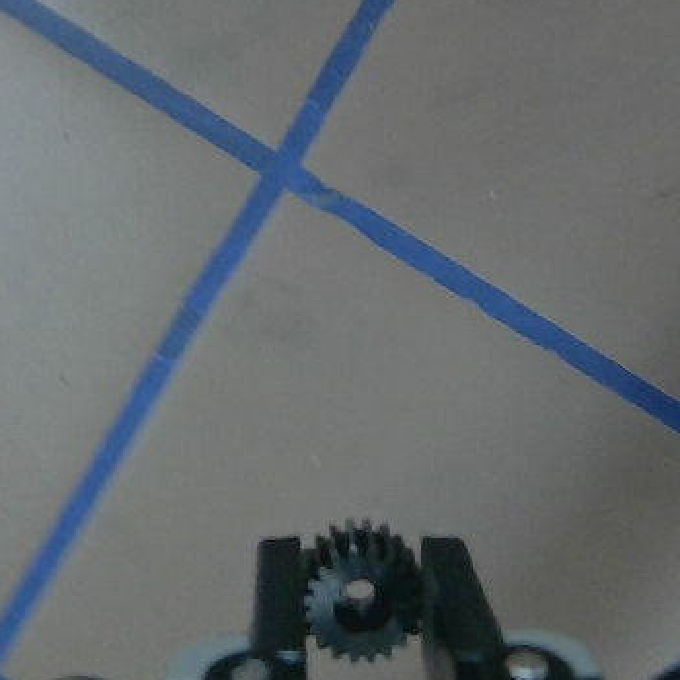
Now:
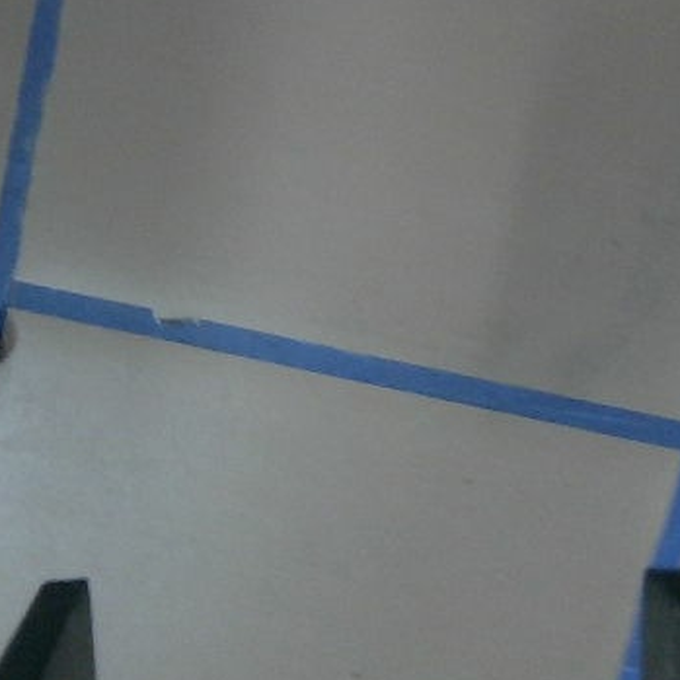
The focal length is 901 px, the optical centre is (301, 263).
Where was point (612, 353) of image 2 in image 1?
[225, 60]
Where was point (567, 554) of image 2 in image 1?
[130, 230]
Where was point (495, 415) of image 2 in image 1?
[106, 81]
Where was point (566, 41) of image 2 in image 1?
out of view
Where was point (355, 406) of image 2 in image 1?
out of view
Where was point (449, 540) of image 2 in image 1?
[30, 181]
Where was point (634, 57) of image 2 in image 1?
out of view
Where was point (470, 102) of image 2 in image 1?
out of view
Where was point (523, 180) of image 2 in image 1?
out of view
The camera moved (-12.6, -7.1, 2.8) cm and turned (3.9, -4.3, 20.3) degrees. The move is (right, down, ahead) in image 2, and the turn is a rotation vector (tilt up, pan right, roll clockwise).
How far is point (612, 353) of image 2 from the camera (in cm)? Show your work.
In image 1: (225, 60)
Lens distortion: small
With the camera's turn undone = (225, 60) rotated by (-3.9, 4.3, -20.3) degrees = (238, 150)
Parallax in x = 238 - 612 = -374 px
Pixels from centre = 238 - 301 = -63 px
Depth = (focal length · move right - pixels from centre · move ahead) / parallax = (901 · (-12.6) - (-63) · 2.8) / (-374) = (-11352.6 - (-176.4)) / (-374) = -11176.2 / (-374) = 29.9 cm
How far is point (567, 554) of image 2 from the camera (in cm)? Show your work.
In image 1: (130, 230)
Lens distortion: small
With the camera's turn undone = (130, 230) rotated by (-3.9, 4.3, -20.3) degrees = (207, 339)
Parallax in x = 207 - 567 = -360 px
Pixels from centre = 207 - 301 = -94 px
Depth = (focal length · move right - pixels from centre · move ahead) / parallax = (901 · (-12.6) - (-94) · 2.8) / (-360) = (-11352.6 - (-263.2)) / (-360) = -11089.4 / (-360) = 30.8 cm
